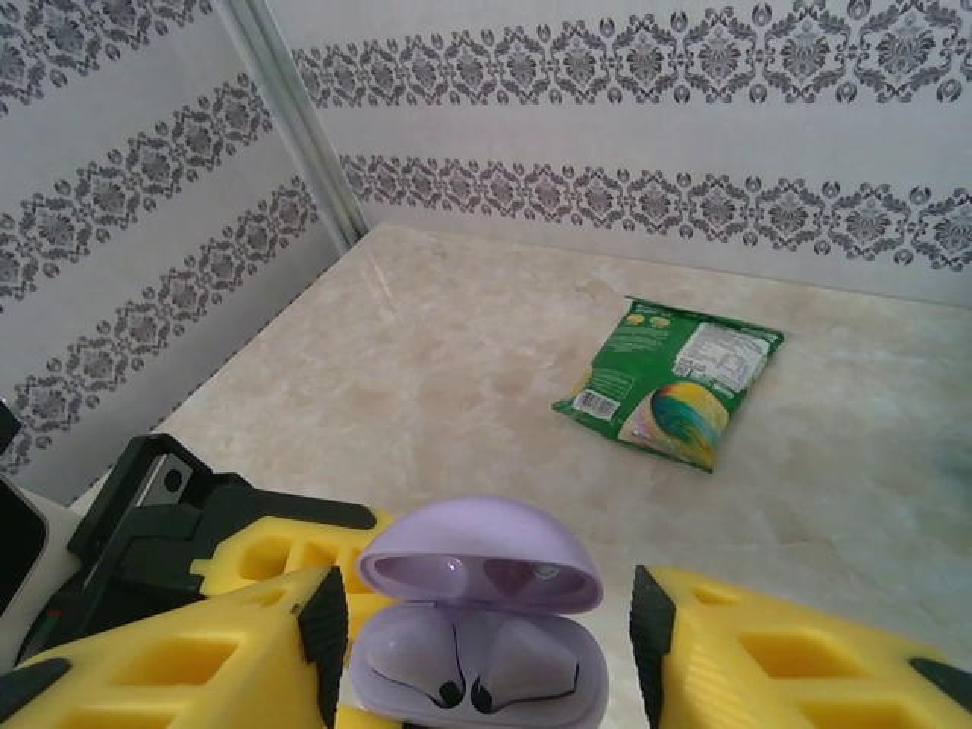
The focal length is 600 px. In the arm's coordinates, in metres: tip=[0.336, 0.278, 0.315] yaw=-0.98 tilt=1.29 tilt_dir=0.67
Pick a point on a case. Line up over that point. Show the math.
Case: pixel (479, 678)
Where the gripper would land: (519, 647)
Offset right in the image ≈ -0.008 m
Offset up in the image ≈ -0.003 m
Image right, in the arm's axes = (cos(yaw), sin(yaw)) = (cos(-0.98), sin(-0.98)) = (0.557, -0.830)
Image up, in the arm's axes = (-sin(yaw), cos(yaw)) = (0.830, 0.557)
Move = offset right × image right + offset up × image up = -0.008 × (0.557, -0.830) + (-0.003) × (0.830, 0.557) = (-0.007, 0.005) m
New position = tip + move = (0.336, 0.278) + (-0.007, 0.005) = (0.329, 0.283) m
Length of the move = √((-0.007)² + 0.005²) = 0.009 m
Already lined up (within 0.02 m)? 0.009 < 0.02, so yes
